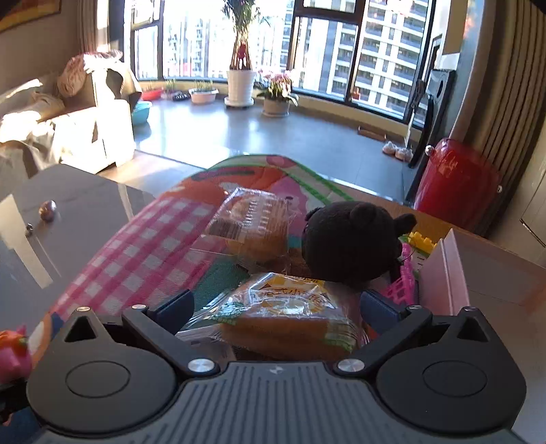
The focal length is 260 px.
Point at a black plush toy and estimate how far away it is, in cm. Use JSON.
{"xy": [352, 243], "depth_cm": 17.7}
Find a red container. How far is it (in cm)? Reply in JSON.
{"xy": [454, 183], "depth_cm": 62.7}
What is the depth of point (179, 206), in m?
0.287
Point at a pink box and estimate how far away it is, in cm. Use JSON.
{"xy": [443, 280], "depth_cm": 17.6}
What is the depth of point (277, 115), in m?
2.479
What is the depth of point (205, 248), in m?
0.239
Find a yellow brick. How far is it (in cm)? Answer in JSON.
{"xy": [421, 241], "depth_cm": 27.6}
